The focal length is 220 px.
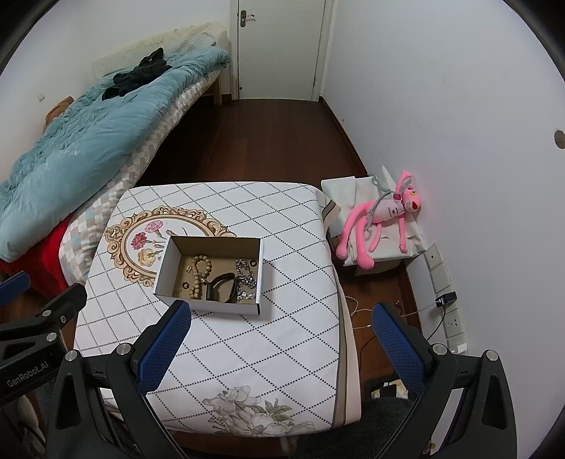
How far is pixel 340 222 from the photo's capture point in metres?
0.818

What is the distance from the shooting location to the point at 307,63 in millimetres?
1631

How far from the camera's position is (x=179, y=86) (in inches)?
35.54

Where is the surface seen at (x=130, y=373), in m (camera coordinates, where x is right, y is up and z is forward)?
(-0.052, -0.046, 0.051)

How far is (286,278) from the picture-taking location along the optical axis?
41.7cm

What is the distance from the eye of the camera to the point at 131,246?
1.404ft

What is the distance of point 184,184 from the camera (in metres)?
0.546

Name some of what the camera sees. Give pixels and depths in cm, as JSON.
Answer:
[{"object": "pink plush toy", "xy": [382, 218], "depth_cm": 80.7}]

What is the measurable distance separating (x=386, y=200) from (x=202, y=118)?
1719 mm

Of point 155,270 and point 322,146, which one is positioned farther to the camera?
point 322,146

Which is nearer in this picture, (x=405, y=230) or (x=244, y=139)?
(x=405, y=230)

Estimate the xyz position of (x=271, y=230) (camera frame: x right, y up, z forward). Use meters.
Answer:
(-0.022, 0.020, 0.477)

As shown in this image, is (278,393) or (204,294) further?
(204,294)

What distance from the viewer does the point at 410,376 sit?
0.064 metres

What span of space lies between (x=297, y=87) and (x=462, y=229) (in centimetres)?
211.9

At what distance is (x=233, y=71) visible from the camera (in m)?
1.663

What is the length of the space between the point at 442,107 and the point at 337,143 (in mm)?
1075

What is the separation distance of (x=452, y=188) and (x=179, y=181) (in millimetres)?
1365
